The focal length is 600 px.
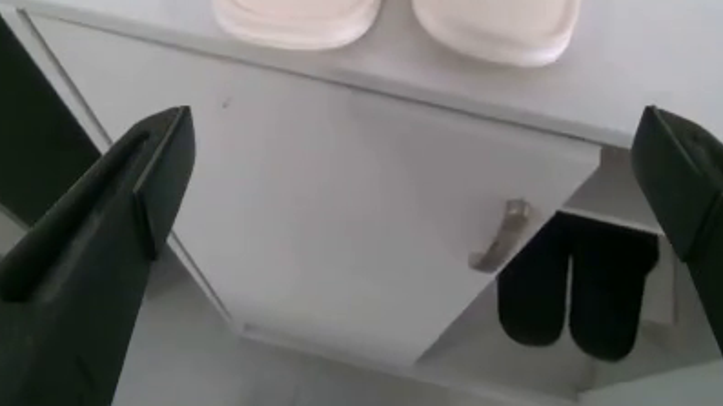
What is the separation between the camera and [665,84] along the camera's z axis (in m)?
0.31

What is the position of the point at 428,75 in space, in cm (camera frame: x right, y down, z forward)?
(3.3, -6.3, 28.8)

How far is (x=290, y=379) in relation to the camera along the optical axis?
1007 millimetres

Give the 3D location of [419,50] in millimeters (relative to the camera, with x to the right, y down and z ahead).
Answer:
(29, -77, 295)

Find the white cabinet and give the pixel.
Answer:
(326, 193)

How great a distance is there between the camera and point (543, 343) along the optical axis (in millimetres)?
702

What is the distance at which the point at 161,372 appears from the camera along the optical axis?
1.02 metres

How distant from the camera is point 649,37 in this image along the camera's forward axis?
33.0 centimetres

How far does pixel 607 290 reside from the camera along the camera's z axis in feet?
2.28

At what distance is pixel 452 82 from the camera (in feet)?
0.94

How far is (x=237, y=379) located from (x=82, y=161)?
0.48 meters

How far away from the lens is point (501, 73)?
0.968ft
